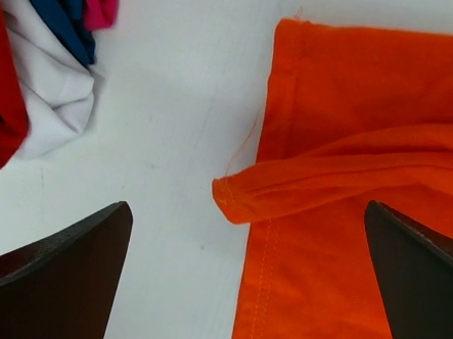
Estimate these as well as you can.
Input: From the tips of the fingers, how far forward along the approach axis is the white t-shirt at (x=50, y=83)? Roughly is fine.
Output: Approximately 0.13 m.
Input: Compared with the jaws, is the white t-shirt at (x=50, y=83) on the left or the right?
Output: Left, judging by the image.
